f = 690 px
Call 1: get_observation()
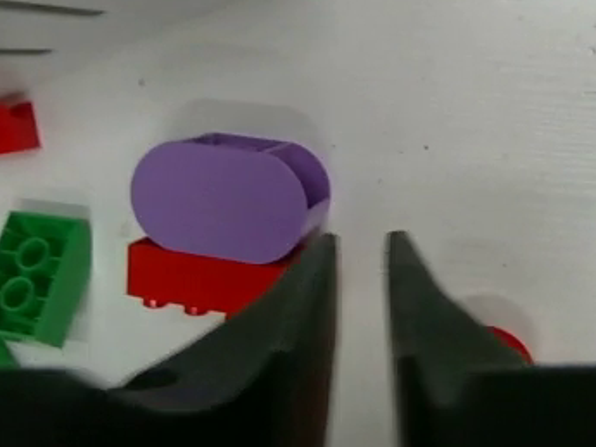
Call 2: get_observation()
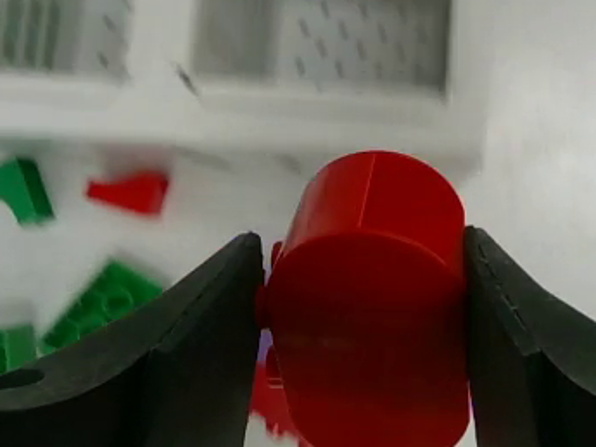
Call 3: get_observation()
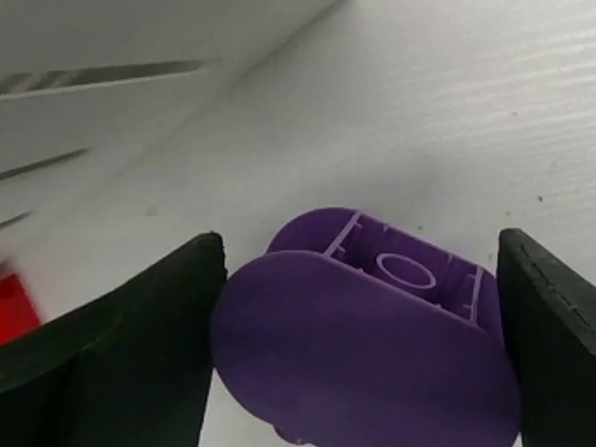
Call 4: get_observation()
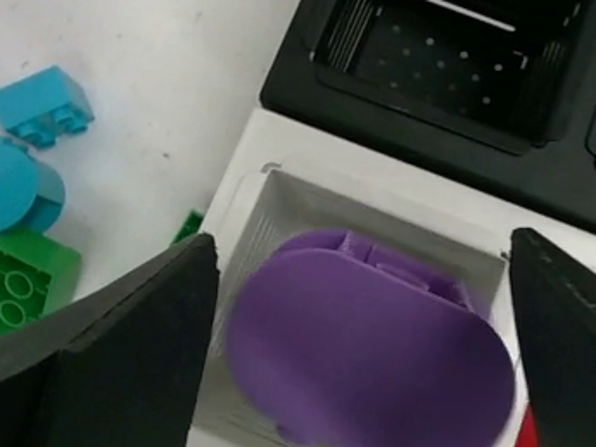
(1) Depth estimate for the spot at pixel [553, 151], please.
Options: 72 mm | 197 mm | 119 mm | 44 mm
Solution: 197 mm
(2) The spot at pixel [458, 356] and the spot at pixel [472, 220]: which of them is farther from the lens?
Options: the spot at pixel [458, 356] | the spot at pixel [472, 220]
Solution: the spot at pixel [472, 220]
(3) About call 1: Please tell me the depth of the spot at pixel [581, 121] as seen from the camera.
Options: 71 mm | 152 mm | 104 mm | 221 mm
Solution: 221 mm
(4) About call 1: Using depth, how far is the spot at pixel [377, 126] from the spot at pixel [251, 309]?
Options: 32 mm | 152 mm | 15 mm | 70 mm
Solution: 152 mm
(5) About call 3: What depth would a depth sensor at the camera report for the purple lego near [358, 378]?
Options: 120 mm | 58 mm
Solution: 120 mm
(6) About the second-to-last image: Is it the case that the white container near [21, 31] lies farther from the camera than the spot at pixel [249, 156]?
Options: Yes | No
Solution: No
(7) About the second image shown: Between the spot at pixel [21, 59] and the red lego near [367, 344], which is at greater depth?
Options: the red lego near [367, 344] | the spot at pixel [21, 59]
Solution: the spot at pixel [21, 59]
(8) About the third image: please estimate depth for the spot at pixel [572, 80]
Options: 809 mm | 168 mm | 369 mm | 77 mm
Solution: 168 mm
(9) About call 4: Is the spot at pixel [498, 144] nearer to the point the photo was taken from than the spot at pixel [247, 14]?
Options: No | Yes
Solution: Yes
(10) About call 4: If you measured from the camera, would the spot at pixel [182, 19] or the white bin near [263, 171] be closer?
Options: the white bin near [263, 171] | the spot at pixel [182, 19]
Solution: the white bin near [263, 171]
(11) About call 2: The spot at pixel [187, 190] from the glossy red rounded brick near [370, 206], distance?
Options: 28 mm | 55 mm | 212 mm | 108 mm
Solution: 212 mm
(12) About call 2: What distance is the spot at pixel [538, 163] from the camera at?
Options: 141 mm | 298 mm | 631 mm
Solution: 298 mm
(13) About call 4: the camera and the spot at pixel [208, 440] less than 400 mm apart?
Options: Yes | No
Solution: Yes
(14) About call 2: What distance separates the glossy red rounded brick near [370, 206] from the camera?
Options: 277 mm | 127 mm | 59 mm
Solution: 127 mm
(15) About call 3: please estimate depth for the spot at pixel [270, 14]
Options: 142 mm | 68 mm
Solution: 142 mm
